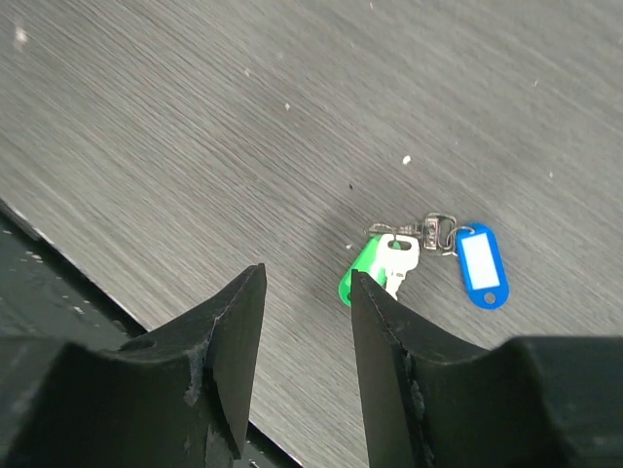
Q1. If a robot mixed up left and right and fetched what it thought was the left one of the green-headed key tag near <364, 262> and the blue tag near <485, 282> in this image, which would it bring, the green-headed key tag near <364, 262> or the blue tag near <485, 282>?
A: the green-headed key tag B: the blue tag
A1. B

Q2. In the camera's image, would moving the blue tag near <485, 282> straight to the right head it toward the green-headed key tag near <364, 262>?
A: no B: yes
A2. A

